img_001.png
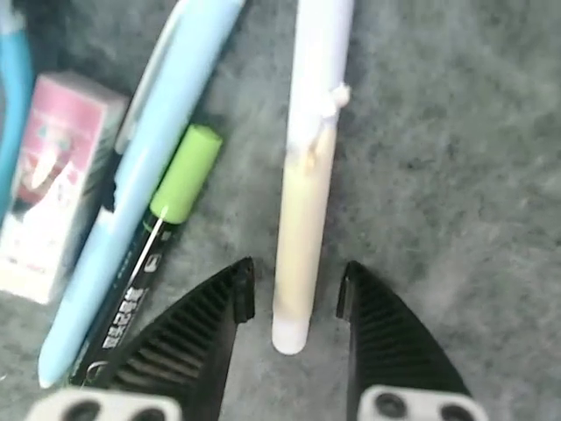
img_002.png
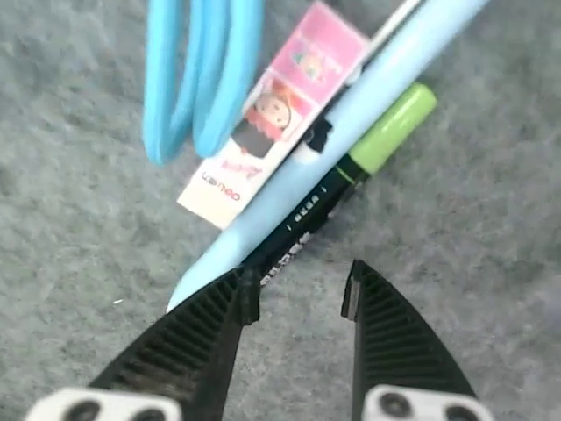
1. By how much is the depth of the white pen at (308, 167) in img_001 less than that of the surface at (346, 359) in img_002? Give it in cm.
4.4 centimetres
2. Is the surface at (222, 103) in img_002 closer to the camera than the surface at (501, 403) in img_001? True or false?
true
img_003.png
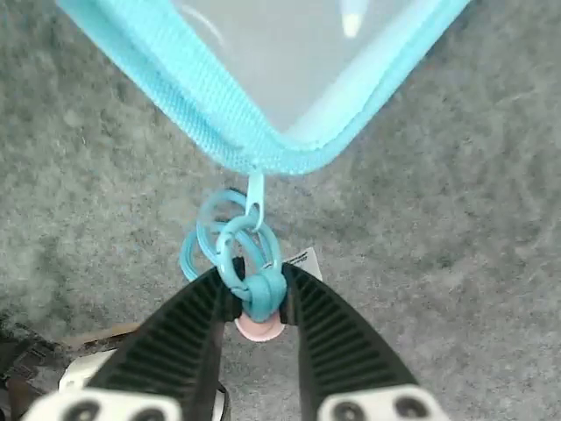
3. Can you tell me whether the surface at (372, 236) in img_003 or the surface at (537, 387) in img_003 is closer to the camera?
the surface at (372, 236) in img_003
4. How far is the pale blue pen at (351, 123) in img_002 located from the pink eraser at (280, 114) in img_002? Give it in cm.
around 1.9 centimetres
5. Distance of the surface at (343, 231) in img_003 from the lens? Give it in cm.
around 21.9 centimetres
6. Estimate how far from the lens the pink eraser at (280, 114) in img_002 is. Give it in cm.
around 9.3 centimetres
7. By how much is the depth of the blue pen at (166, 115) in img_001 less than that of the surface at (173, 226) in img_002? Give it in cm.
2.9 centimetres
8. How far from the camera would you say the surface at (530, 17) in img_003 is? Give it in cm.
around 18.3 centimetres
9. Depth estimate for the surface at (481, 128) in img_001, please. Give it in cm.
around 10.2 centimetres
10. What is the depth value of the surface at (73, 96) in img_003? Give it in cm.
around 18.7 centimetres
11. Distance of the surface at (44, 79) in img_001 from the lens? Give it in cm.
around 8.5 centimetres
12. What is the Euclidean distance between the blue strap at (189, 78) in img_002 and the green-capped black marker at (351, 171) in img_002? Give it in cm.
around 4.6 centimetres
